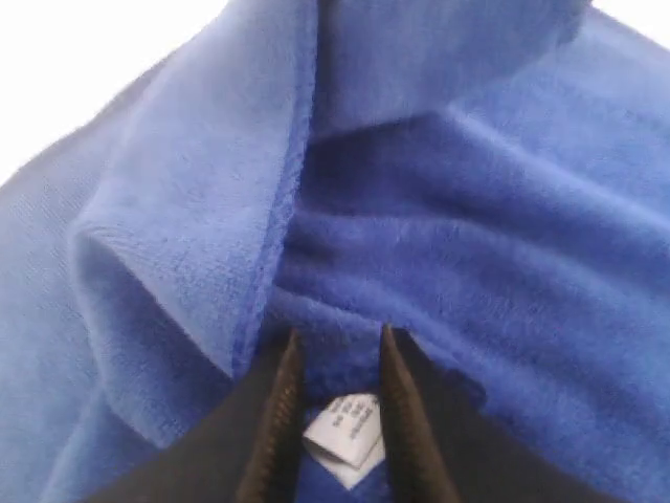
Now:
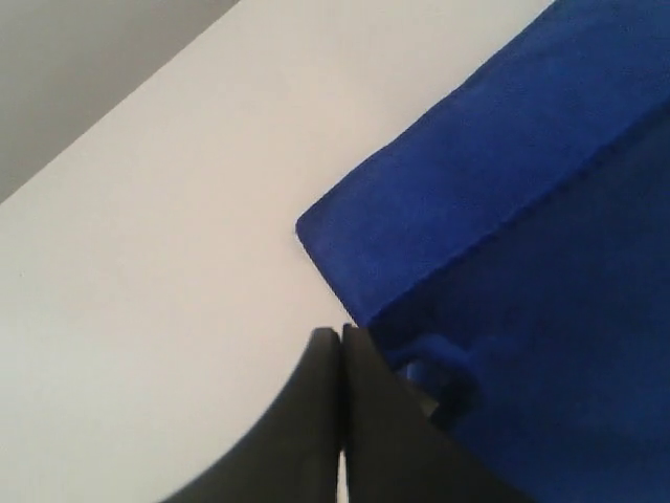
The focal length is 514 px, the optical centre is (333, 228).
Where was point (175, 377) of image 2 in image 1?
out of view
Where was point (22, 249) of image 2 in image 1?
out of view
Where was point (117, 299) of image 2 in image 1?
out of view
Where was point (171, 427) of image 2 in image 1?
out of view
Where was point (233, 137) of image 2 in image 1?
out of view
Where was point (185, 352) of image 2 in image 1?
out of view
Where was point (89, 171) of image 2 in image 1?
out of view
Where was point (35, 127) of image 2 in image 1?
out of view
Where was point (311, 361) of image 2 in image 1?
on the gripper
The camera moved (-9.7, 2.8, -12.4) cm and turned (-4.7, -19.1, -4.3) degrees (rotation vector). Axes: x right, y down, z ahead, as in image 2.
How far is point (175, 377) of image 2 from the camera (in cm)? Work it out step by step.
In image 1: out of view, so can't triangulate
Depth ≈ 34.2 cm
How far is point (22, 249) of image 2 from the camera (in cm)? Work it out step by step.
In image 1: out of view, so can't triangulate
Depth ≈ 44.1 cm
